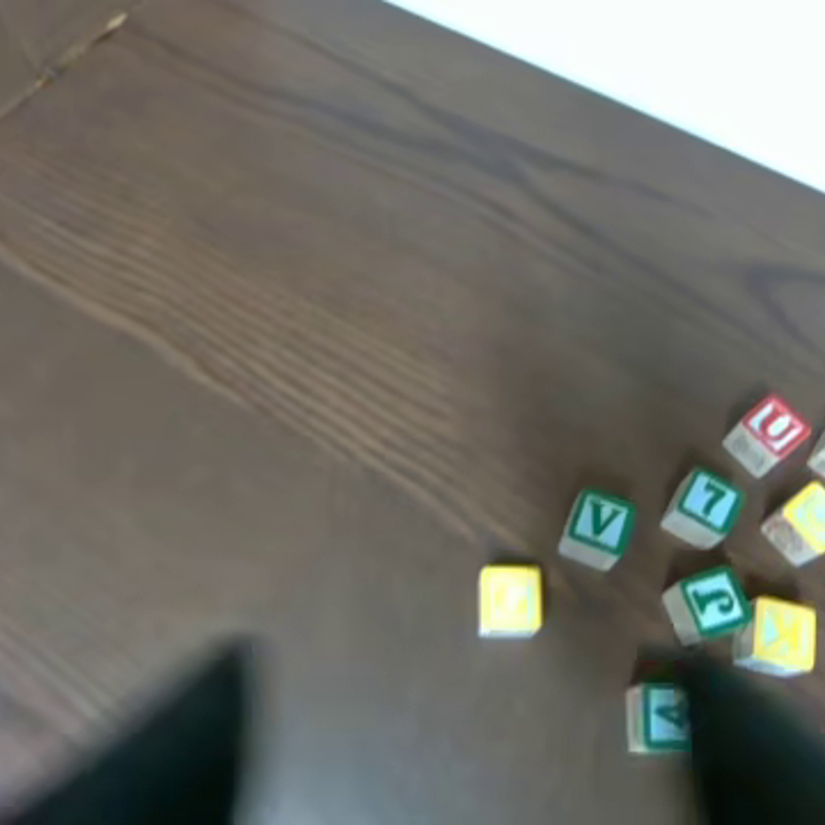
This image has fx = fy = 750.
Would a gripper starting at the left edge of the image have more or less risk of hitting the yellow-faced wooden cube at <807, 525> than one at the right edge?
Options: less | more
less
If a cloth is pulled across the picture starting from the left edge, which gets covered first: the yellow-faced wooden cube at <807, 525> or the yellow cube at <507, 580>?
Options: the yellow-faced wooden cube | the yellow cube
the yellow cube
